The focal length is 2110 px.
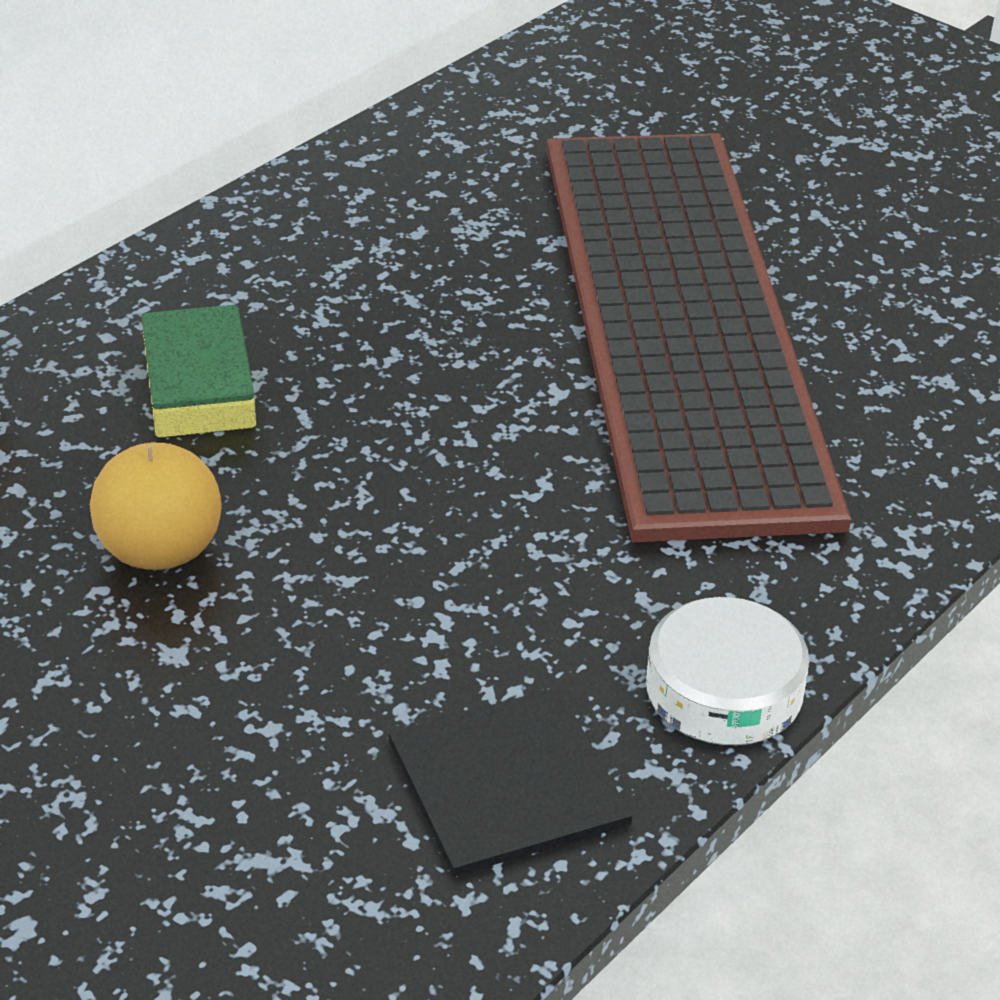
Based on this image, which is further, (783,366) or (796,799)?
(796,799)

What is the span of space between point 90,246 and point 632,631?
69.4 cm

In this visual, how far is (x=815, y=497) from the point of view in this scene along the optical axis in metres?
1.249

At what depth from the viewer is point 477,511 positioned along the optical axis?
125.7 centimetres

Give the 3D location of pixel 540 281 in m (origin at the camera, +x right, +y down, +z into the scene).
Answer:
(0.028, -0.149, 1.439)

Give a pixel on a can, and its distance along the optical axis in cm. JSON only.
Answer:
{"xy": [727, 671], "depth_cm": 111.2}

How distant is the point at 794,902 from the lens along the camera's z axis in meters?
2.070

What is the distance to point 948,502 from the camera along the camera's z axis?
127.4 centimetres

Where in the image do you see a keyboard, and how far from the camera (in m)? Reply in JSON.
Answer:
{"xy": [690, 344], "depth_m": 1.361}

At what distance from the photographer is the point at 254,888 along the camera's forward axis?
104.0 centimetres

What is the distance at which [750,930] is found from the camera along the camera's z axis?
6.703 ft

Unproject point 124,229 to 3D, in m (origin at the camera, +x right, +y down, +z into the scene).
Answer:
(-0.303, -0.218, 1.700)

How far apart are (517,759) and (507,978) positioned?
0.133 meters

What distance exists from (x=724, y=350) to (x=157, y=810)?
1.636 feet

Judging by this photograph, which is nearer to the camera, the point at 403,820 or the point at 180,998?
the point at 180,998

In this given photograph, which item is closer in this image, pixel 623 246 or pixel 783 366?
pixel 783 366

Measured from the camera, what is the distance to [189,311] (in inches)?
53.32

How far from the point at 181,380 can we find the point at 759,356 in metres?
0.367

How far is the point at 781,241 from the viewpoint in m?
1.484
